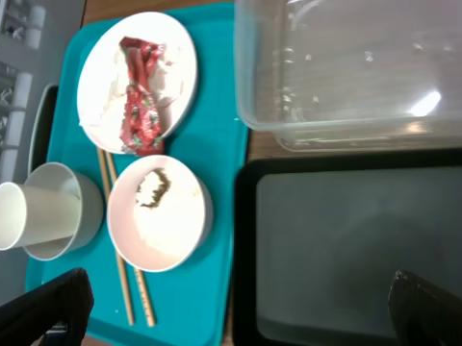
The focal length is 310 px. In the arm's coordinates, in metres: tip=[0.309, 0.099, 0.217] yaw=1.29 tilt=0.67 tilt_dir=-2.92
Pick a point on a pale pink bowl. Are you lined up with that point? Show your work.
Pale pink bowl: at (150, 259)
Going straight down, the gripper lands at: (322, 239)
Error right in the picture ≈ -0.175 m
Error up in the picture ≈ -0.024 m
Picture right, in the arm's axes = (cos(yaw), sin(yaw)) = (cos(1.29), sin(1.29)) = (0.277, 0.961)
Picture up, in the arm's axes = (-sin(yaw), cos(yaw)) = (-0.961, 0.277)
Move = error right × picture right + error up × picture up = -0.175 × (0.277, 0.961) + (-0.024) × (-0.961, 0.277) = (-0.025, -0.175) m
Goal = tip + move = (0.309, 0.099) + (-0.025, -0.175) = (0.284, -0.076) m
Length of the move = √((-0.025)² + (-0.175)²) = 0.177 m
Lined up (within 0.02 m)? 0.177 ≥ 0.02, so no
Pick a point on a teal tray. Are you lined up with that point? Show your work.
Teal tray: at (189, 289)
Going straight down, the gripper lands at: (322, 239)
Error right in the picture ≈ -0.147 m
Error up in the picture ≈ -0.059 m
Picture right, in the arm's axes = (cos(yaw), sin(yaw)) = (cos(1.29), sin(1.29)) = (0.277, 0.961)
Picture up, in the arm's axes = (-sin(yaw), cos(yaw)) = (-0.961, 0.277)
Move = error right × picture right + error up × picture up = -0.147 × (0.277, 0.961) + (-0.059) × (-0.961, 0.277) = (0.016, -0.158) m
Goal = tip + move = (0.309, 0.099) + (0.016, -0.158) = (0.325, -0.059) m
Length of the move = √(0.016² + (-0.158)²) = 0.159 m
Lined up (within 0.02 m)? 0.159 ≥ 0.02, so no
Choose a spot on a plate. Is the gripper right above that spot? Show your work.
Plate: at (152, 27)
Going straight down, the gripper lands at: (322, 239)
Error right in the picture ≈ -0.204 m
Error up in the picture ≈ 0.265 m
Picture right, in the arm's axes = (cos(yaw), sin(yaw)) = (cos(1.29), sin(1.29)) = (0.277, 0.961)
Picture up, in the arm's axes = (-sin(yaw), cos(yaw)) = (-0.961, 0.277)
Move = error right × picture right + error up × picture up = -0.204 × (0.277, 0.961) + 0.265 × (-0.961, 0.277) = (-0.311, -0.123) m
Goal = tip + move = (0.309, 0.099) + (-0.311, -0.123) = (-0.002, -0.024) m
Length of the move = √((-0.311)² + (-0.123)²) = 0.334 m
Lined up (within 0.02 m)? 0.334 ≥ 0.02, so no
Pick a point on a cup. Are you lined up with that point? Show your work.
Cup: at (31, 217)
Going straight down, the gripper lands at: (322, 239)
Error right in the picture ≈ -0.300 m
Error up in the picture ≈ 0.020 m
Picture right, in the arm's axes = (cos(yaw), sin(yaw)) = (cos(1.29), sin(1.29)) = (0.277, 0.961)
Picture up, in the arm's axes = (-sin(yaw), cos(yaw)) = (-0.961, 0.277)
Move = error right × picture right + error up × picture up = -0.300 × (0.277, 0.961) + 0.020 × (-0.961, 0.277) = (-0.102, -0.283) m
Goal = tip + move = (0.309, 0.099) + (-0.102, -0.283) = (0.207, -0.184) m
Length of the move = √((-0.102)² + (-0.283)²) = 0.301 m
Lined up (within 0.02 m)? 0.301 ≥ 0.02, so no
